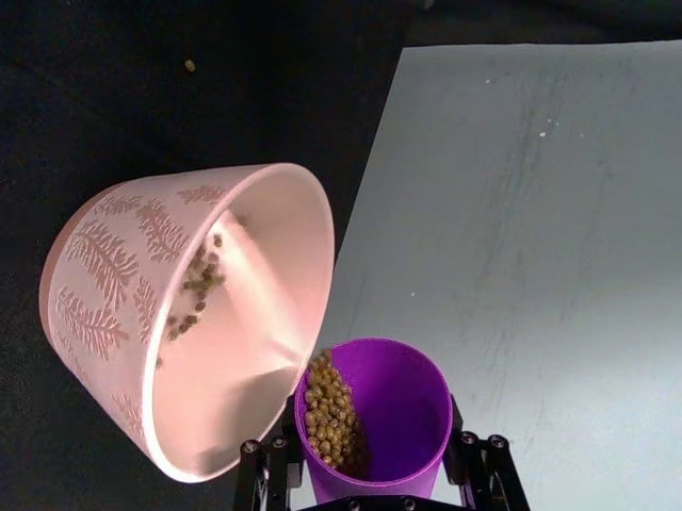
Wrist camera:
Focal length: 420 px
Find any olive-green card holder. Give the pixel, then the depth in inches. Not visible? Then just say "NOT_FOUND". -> NOT_FOUND
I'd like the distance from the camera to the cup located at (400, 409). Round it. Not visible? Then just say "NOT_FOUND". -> 6in.
